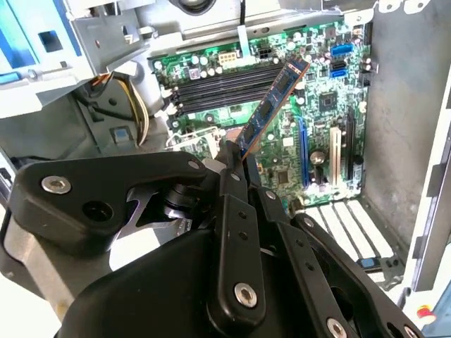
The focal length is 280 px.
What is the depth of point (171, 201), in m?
0.106
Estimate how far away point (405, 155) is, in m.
0.288
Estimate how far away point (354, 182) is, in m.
0.401
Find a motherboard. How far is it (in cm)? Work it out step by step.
Position in the image: (309, 151)
Edges: (260, 38), (292, 211)
Span in the image = √((292 − 260)² + (211 − 38)²) = 176 px
Real span ≈ 23.8 cm
Distance from the camera = focal length × real span / span in the image = 280 × 23.8 / 176 = 37.9 cm
